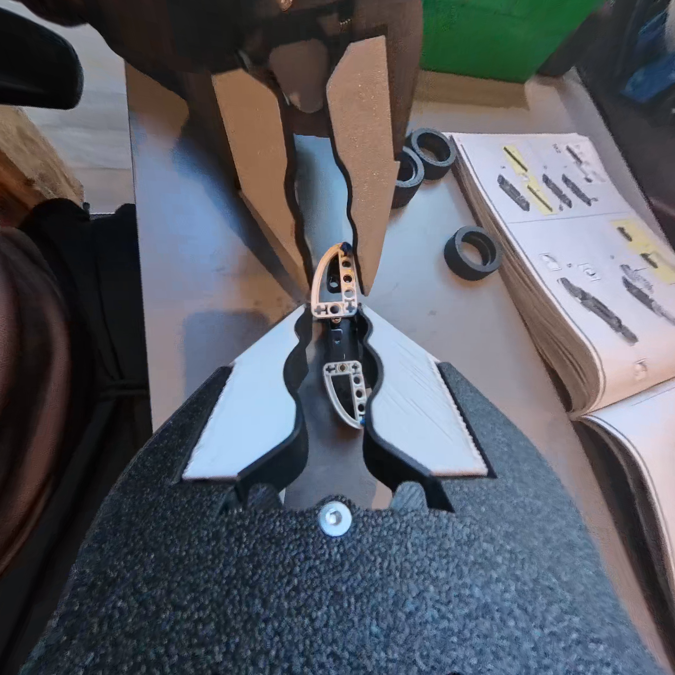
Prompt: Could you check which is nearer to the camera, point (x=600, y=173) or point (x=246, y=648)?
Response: The nearer to the camera, of point (x=600, y=173) and point (x=246, y=648), is point (x=246, y=648).

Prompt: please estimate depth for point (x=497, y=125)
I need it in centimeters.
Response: Point (x=497, y=125) is at a depth of 29.3 cm.

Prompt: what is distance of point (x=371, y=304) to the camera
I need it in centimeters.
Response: In camera coordinates, point (x=371, y=304) has a depth of 19.9 cm.

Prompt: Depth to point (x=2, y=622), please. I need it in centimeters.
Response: Looking through the camera, point (x=2, y=622) is about 16.5 cm away.

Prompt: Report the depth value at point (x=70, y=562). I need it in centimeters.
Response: The z-distance from the camera to point (x=70, y=562) is 18.6 cm.

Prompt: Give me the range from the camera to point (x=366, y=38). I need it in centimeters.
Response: Point (x=366, y=38) lies at roughly 10.5 cm from the camera.

